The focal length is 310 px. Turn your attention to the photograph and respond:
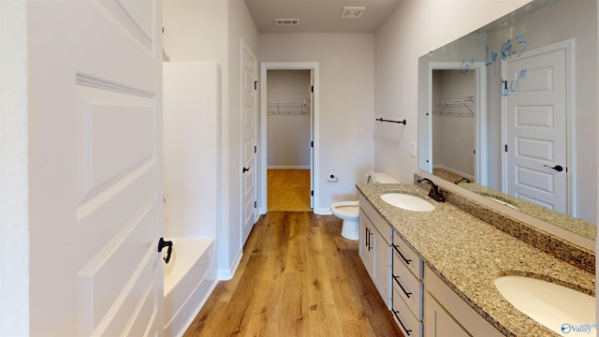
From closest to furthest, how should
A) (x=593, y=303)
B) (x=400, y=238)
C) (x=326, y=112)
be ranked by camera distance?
(x=593, y=303), (x=400, y=238), (x=326, y=112)

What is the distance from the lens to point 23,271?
1.42ft

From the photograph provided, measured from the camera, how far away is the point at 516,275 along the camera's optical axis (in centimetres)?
115

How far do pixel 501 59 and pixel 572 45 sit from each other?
0.45 metres

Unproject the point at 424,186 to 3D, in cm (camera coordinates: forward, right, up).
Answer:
(260, 105, -15)

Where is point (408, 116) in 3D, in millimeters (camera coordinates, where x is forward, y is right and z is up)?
(2969, 1042, 496)

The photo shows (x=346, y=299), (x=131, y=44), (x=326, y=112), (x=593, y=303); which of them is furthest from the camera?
(x=326, y=112)

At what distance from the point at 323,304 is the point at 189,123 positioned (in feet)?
5.60

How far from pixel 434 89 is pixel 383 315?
173 centimetres

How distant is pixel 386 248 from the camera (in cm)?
200

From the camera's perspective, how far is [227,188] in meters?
2.60

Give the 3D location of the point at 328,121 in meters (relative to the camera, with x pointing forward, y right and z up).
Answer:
(4.35, 0.41, 0.66)

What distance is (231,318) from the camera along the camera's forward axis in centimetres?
207

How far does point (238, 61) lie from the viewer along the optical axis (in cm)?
286

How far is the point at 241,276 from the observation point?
2.66m

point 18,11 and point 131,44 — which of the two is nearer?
point 18,11

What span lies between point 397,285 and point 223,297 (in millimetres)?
1289

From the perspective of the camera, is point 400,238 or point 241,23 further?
point 241,23

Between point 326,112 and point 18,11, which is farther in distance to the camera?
point 326,112

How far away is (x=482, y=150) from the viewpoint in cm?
187

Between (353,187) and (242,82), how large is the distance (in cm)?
225

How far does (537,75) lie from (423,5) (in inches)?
61.9

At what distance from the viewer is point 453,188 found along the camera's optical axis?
2154 millimetres
